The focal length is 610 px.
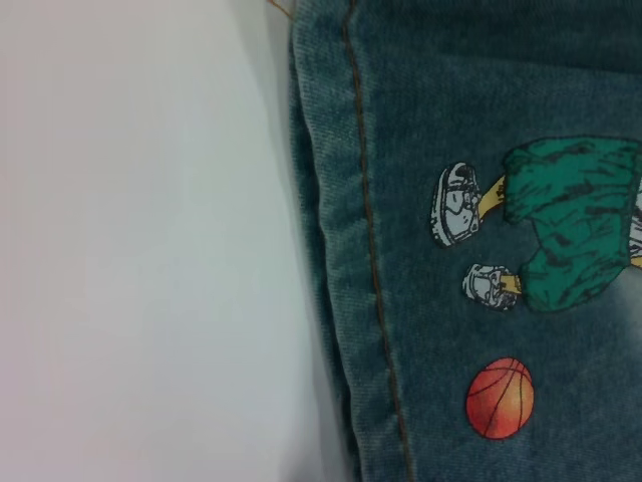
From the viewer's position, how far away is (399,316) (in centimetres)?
18.3

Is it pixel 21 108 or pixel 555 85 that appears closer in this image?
pixel 21 108

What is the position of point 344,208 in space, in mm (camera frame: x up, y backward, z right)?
(10, -173, 9)

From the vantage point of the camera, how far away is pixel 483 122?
0.189 meters

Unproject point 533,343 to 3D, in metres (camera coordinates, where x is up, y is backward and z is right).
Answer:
(-0.034, -0.208, 0.074)

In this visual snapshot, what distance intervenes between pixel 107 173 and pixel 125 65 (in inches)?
1.03

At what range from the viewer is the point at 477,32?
183mm

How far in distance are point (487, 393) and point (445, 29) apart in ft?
0.374

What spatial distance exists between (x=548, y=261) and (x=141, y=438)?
0.464 ft

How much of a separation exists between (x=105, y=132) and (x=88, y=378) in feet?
0.195

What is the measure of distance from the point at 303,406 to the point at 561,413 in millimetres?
98

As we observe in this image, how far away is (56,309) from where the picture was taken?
0.476ft

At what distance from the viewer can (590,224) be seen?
21.5 cm

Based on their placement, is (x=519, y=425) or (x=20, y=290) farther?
(x=519, y=425)

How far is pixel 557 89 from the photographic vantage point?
197mm

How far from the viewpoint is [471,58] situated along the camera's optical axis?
18.4 cm

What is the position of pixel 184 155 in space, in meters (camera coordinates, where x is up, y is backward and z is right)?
(0.022, -0.154, -0.033)

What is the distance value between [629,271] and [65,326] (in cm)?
19.2

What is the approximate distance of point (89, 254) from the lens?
0.483ft

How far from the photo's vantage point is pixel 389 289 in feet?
0.595
